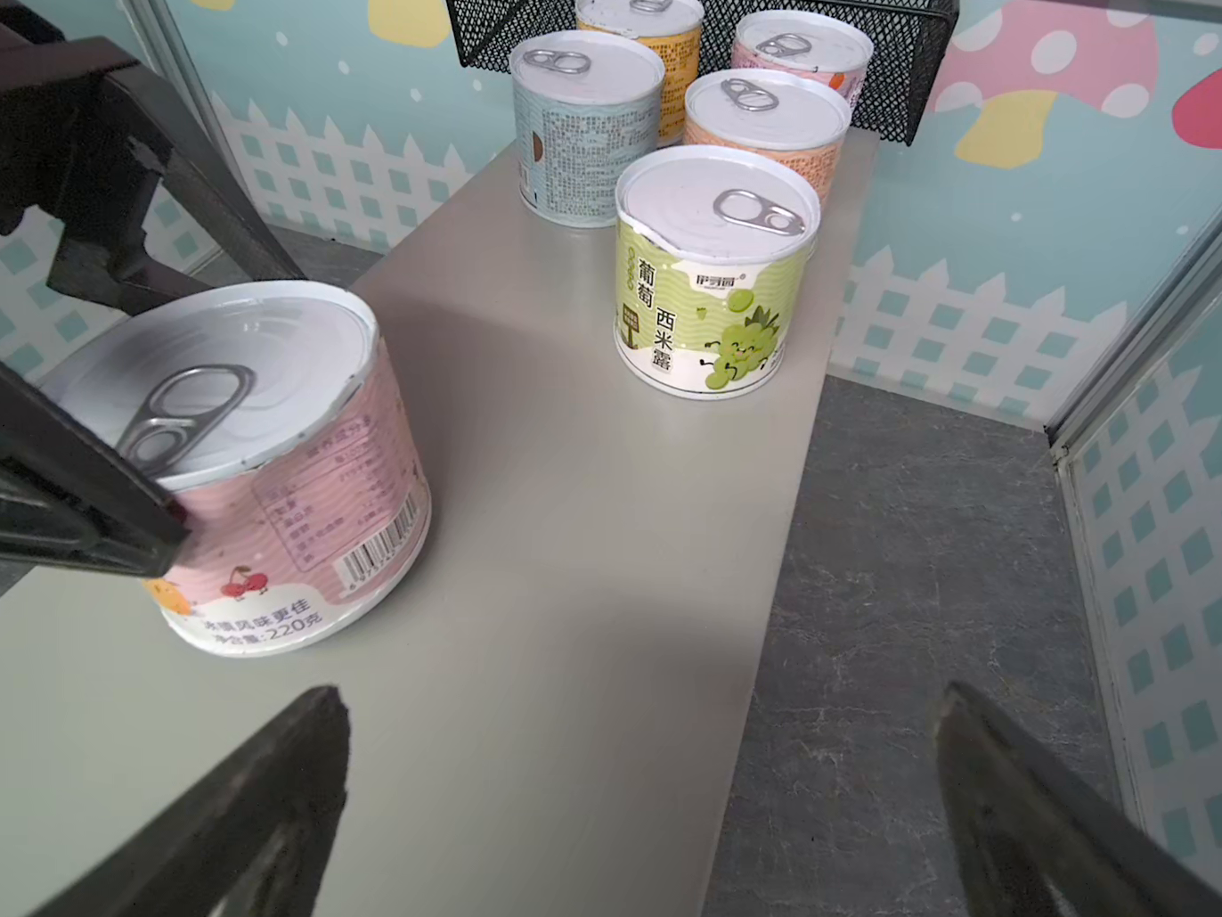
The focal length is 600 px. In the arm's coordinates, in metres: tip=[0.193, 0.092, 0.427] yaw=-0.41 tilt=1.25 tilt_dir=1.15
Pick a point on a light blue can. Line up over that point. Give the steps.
Light blue can: at (586, 77)
Where the gripper would land: (619, 832)
Error right in the image: about -0.022 m
Error up in the image: about 0.265 m
Image right, in the arm's axes = (cos(yaw), sin(yaw)) = (cos(-0.41), sin(-0.41)) = (0.917, -0.399)
Image up, in the arm's axes = (-sin(yaw), cos(yaw)) = (0.399, 0.917)
Move = error right * image right + error up * image up = -0.022 * (0.917, -0.399) + 0.265 * (0.399, 0.917) = (0.086, 0.252) m
Goal = tip + move = (0.193, 0.092) + (0.086, 0.252) = (0.279, 0.344) m
Length of the move = sqrt(0.086^2 + 0.252^2) = 0.266 m
Lined up before the move (within 0.02 m)? 0.266 >= 0.02, so no
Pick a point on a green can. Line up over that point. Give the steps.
Green can: at (717, 211)
Where the gripper would land: (619, 832)
Error right in the image: about 0.030 m
Error up in the image: about 0.162 m
Image right, in the arm's axes = (cos(yaw), sin(yaw)) = (cos(-0.41), sin(-0.41)) = (0.917, -0.399)
Image up, in the arm's axes = (-sin(yaw), cos(yaw)) = (0.399, 0.917)
Move = error right * image right + error up * image up = 0.030 * (0.917, -0.399) + 0.162 * (0.399, 0.917) = (0.092, 0.137) m
Goal = tip + move = (0.193, 0.092) + (0.092, 0.137) = (0.285, 0.229) m
Length of the move = sqrt(0.092^2 + 0.137^2) = 0.165 m
Lined up before the move (within 0.02 m)? 0.165 >= 0.02, so no
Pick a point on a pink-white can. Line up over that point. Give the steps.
Pink-white can: at (235, 389)
Where the gripper would land: (619, 832)
Error right in the image: about -0.092 m
Error up in the image: about 0.066 m
Image right, in the arm's axes = (cos(yaw), sin(yaw)) = (cos(-0.41), sin(-0.41)) = (0.917, -0.399)
Image up, in the arm's axes = (-sin(yaw), cos(yaw)) = (0.399, 0.917)
Move = error right * image right + error up * image up = -0.092 * (0.917, -0.399) + 0.066 * (0.399, 0.917) = (-0.058, 0.097) m
Goal = tip + move = (0.193, 0.092) + (-0.058, 0.097) = (0.135, 0.189) m
Length of the move = sqrt((-0.058)^2 + 0.097^2) = 0.113 m
Lined up before the move (within 0.02 m)? 0.113 >= 0.02, so no
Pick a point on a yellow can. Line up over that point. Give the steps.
Yellow can: at (651, 14)
Where the gripper would land: (619, 832)
Error right in the image: about 0.009 m
Error up in the image: about 0.352 m
Image right, in the arm's axes = (cos(yaw), sin(yaw)) = (cos(-0.41), sin(-0.41)) = (0.917, -0.399)
Image up, in the arm's axes = (-sin(yaw), cos(yaw)) = (0.399, 0.917)
Move = error right * image right + error up * image up = 0.009 * (0.917, -0.399) + 0.352 * (0.399, 0.917) = (0.149, 0.319) m
Goal = tip + move = (0.193, 0.092) + (0.149, 0.319) = (0.342, 0.411) m
Length of the move = sqrt(0.149^2 + 0.319^2) = 0.352 m
Lined up before the move (within 0.02 m)? 0.352 >= 0.02, so no
